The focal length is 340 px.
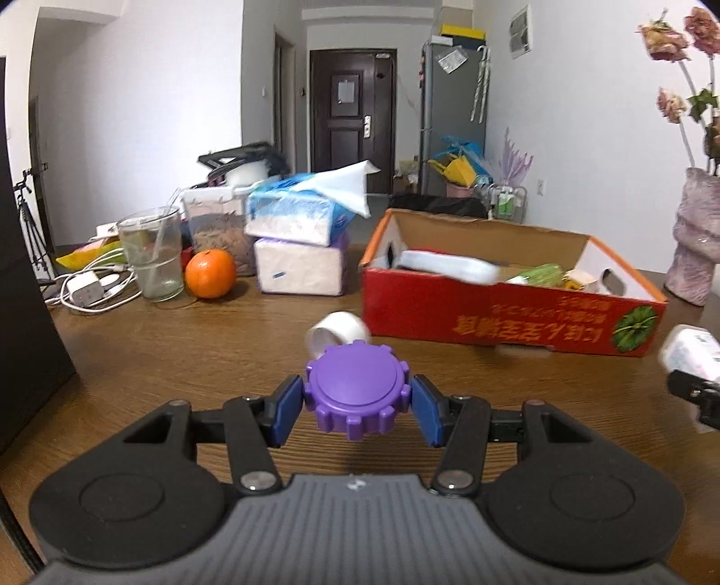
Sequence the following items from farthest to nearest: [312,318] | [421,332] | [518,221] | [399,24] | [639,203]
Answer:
1. [399,24]
2. [518,221]
3. [639,203]
4. [312,318]
5. [421,332]

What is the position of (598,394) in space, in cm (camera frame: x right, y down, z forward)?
(21.2, 8.3, 23.3)

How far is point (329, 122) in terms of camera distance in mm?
4057

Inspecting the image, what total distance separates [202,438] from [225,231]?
356mm

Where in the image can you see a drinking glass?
(150, 256)

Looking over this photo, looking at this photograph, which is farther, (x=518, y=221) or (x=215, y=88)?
(x=215, y=88)

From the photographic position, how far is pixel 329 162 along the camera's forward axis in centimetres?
431.1

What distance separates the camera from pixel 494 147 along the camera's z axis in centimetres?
231.8

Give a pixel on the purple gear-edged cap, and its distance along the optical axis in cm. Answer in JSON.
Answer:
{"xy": [356, 390], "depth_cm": 13.4}

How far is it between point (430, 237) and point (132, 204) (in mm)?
3058

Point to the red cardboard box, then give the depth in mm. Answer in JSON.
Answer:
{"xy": [508, 315], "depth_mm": 278}

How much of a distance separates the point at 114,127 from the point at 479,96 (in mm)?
3250

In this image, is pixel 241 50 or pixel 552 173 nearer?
pixel 552 173

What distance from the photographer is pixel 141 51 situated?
1.813 metres

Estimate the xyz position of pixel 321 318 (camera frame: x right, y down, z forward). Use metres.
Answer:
(-0.038, 0.019, 0.343)

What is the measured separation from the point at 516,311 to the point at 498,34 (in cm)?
276.0

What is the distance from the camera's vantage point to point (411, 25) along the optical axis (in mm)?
3274

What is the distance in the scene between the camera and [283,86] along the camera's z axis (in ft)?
10.625

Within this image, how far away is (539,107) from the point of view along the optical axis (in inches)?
58.04

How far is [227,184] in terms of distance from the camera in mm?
406

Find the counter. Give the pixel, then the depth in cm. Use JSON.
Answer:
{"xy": [179, 360], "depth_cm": 27.6}
